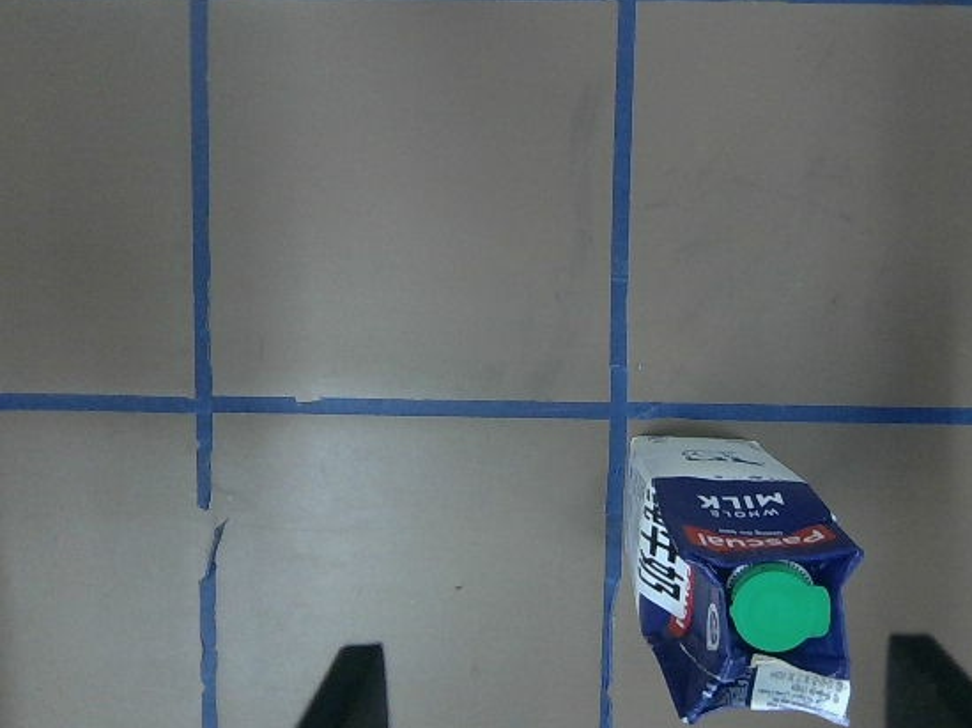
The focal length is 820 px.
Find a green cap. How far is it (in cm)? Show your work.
Position in the image: (781, 608)
Opposite edges: (732, 606), (829, 606)
Span in pixels = 829 - 732 = 97 px
Real span: about 3.5 cm
Depth = focal length * real span / span in pixels = 820 * 3.5 / 97 = 29.6 cm
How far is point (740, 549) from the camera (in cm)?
31.6
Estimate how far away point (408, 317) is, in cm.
47.8
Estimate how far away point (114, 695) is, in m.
0.50
